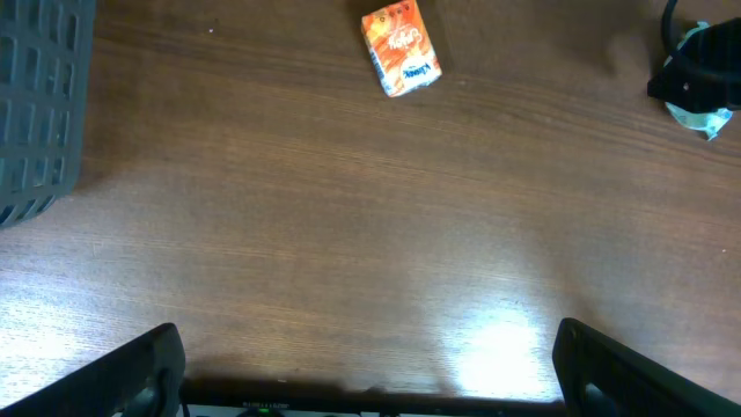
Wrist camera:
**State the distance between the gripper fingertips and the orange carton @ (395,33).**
0.313 metres

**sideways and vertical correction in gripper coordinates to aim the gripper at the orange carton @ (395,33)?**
0.022 metres to the right; 0.066 metres up

